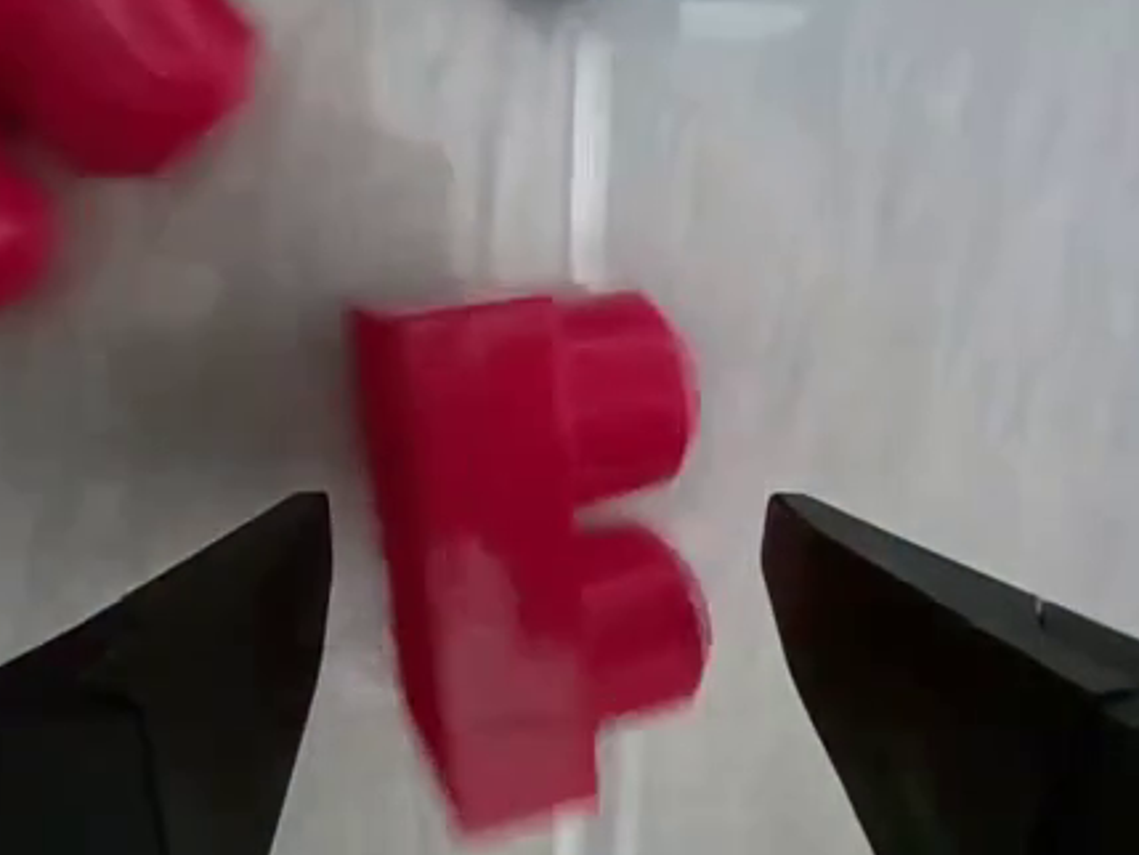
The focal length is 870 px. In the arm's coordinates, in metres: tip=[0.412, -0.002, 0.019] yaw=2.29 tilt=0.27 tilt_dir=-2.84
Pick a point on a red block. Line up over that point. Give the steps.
Red block: at (534, 548)
Where the gripper would land: (549, 551)
Gap right in the picture ≈ -0.003 m
Gap up in the picture ≈ 0.003 m
Picture right, in the arm's axes = (cos(yaw), sin(yaw)) = (cos(2.29), sin(2.29)) = (-0.659, 0.752)
Picture up, in the arm's axes = (-sin(yaw), cos(yaw)) = (-0.752, -0.659)
Move = gap right × picture right + gap up × picture up = -0.003 × (-0.659, 0.752) + 0.003 × (-0.752, -0.659) = (0.000, -0.004) m
Goal = tip + move = (0.412, -0.002) + (0.000, -0.004) = (0.412, -0.006) m
Length of the move = √(0.000² + (-0.004)²) = 0.004 m
Lined up before moving (within 0.02 m)? 0.004 < 0.02, so yes
